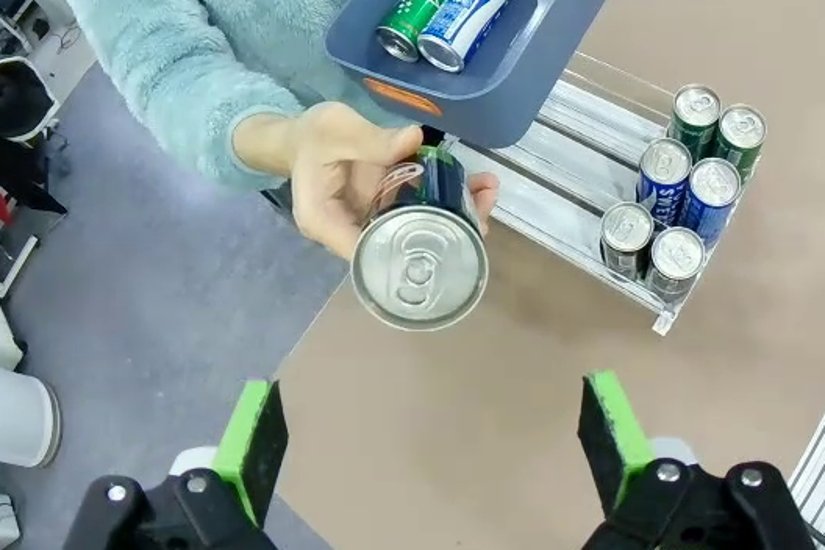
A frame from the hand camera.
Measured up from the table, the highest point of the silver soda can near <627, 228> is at 12.5 cm.
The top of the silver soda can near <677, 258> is 12.5 cm above the table.
